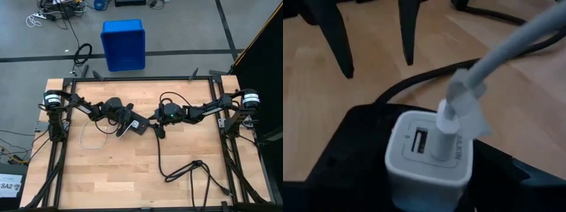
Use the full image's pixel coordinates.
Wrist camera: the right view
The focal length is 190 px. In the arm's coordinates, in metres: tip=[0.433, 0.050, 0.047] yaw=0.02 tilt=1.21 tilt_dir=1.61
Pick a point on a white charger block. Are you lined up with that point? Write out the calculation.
White charger block: at (428, 156)
Going straight down, the gripper lands at: (421, 181)
Gap right in the image ≈ 0.001 m
Gap up in the image ≈ -0.027 m (measured in the arm's xy plane; from this camera angle, the point appears above the landing spot)
Image right, in the arm's axes = (cos(yaw), sin(yaw)) = (cos(0.02), sin(0.02)) = (1.000, 0.020)
Image up, in the arm's axes = (-sin(yaw), cos(yaw)) = (-0.020, 1.000)
Move = gap right * image right + gap up * image up = 0.001 * (1.000, 0.020) + (-0.027) * (-0.020, 1.000) = (0.002, -0.027) m
Target = tip + move = (0.433, 0.050) + (0.002, -0.027) = (0.435, 0.023) m
Distance to move = sqrt(0.002^2 + (-0.027)^2) = 0.027 m
Lined up (within 0.02 m)? 0.027 >= 0.02, so no
